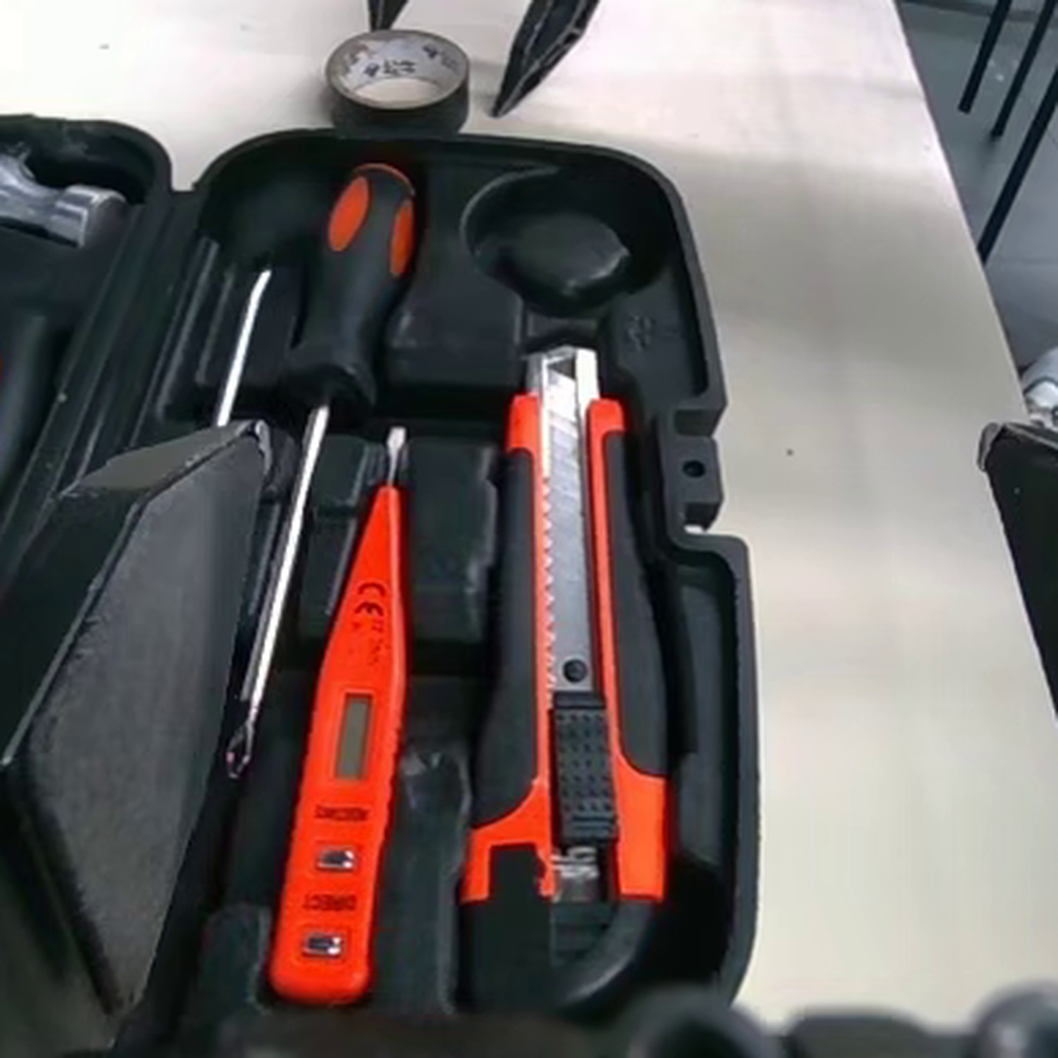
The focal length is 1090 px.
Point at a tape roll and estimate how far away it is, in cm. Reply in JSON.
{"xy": [394, 77], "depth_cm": 36.4}
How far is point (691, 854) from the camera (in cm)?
19.7
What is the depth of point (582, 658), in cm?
22.3
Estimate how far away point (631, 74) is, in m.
0.393
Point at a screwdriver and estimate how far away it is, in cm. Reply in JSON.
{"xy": [364, 260], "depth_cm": 28.8}
